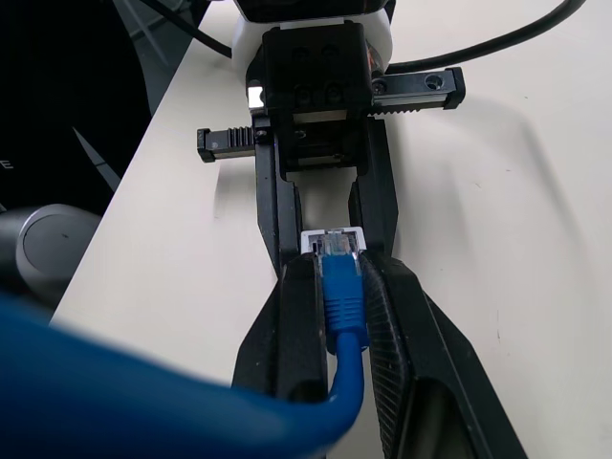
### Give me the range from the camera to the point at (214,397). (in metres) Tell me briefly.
0.062 m or so.

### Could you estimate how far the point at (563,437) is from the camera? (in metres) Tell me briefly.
Somewhere near 0.120 m.

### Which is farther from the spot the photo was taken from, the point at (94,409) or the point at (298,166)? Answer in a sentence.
The point at (298,166) sits farther back.

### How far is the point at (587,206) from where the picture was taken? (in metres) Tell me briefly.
Roughly 0.165 m from the viewpoint.

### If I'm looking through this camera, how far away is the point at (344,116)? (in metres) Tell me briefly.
Depth: 0.132 m.

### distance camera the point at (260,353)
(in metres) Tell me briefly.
About 0.066 m from the camera.

